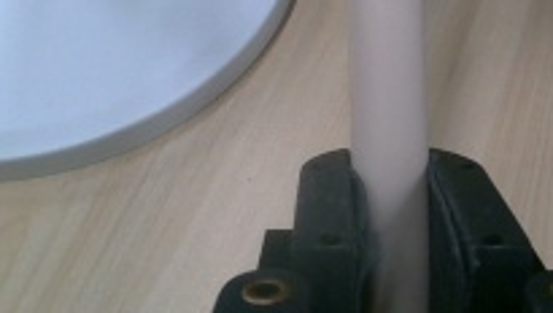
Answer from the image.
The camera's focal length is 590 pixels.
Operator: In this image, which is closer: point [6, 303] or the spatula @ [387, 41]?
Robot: The spatula @ [387, 41]
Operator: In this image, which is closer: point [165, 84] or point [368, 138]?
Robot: Point [368, 138]
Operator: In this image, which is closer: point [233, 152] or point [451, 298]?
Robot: Point [451, 298]
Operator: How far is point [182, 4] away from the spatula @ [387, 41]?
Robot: About 15.0cm
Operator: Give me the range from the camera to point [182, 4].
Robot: About 22.0cm
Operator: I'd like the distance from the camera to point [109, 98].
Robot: About 20.1cm
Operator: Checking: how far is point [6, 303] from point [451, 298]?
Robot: About 15.1cm
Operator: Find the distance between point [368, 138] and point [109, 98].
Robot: About 13.6cm
